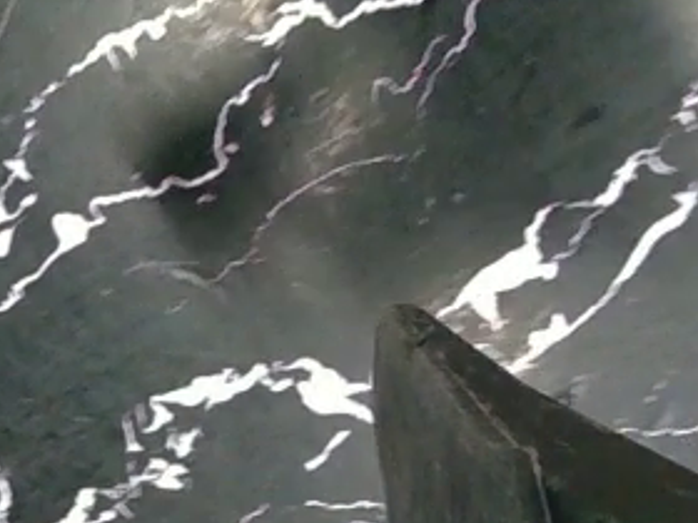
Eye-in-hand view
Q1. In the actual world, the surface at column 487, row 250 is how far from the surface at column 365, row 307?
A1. ~2.4 cm

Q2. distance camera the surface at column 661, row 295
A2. ~18.5 cm

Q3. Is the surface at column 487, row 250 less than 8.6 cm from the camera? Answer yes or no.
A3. no

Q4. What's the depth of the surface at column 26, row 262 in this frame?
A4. ~20.4 cm

